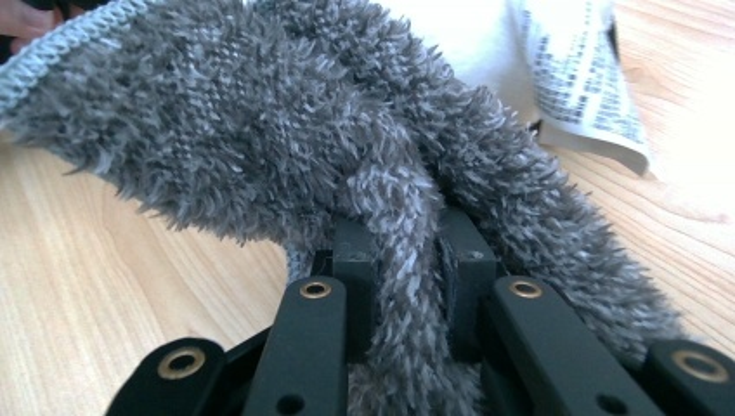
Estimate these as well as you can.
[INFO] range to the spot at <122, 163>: 82 mm
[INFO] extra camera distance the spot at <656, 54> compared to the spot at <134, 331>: 36 mm
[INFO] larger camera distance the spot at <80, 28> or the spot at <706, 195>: the spot at <706, 195>
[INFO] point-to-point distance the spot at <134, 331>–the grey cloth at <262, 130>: 164 mm
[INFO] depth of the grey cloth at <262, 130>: 87 mm
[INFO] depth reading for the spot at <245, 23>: 89 mm
